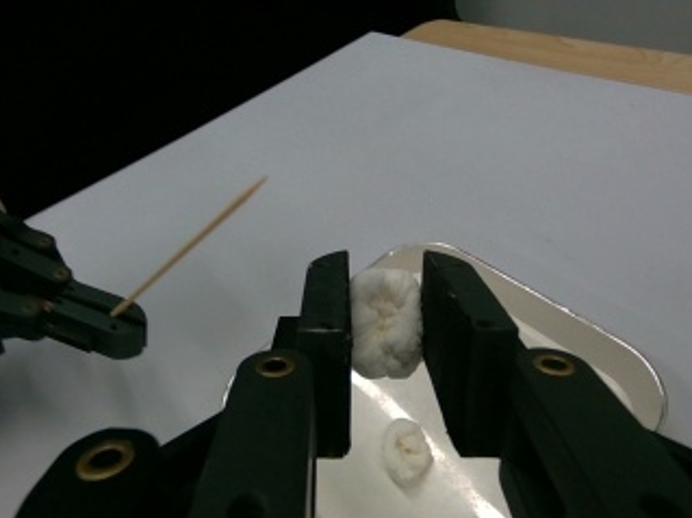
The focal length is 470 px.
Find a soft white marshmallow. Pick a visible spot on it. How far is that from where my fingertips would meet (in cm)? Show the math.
Where the fingertips would meet: pixel (382, 296), depth ≈ 11.2 cm
Soft white marshmallow: pixel (382, 324), depth ≈ 9.1 cm
Ahead = object depth - fingertip depth = 9.1 - 11.2 = -2.1 cm
Right of the fingertips ≈ -0.2 cm
Down from the fingertips ≈ 0.4 cm
Total distance = sqrt(ahead^2 + right^2 + down^2) = sqrt((-2.1)^2 + (-0.2)^2 + 0.4^2) = 2.1 cm
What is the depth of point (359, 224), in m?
0.324
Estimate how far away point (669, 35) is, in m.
0.761
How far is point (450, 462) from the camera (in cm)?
19.2
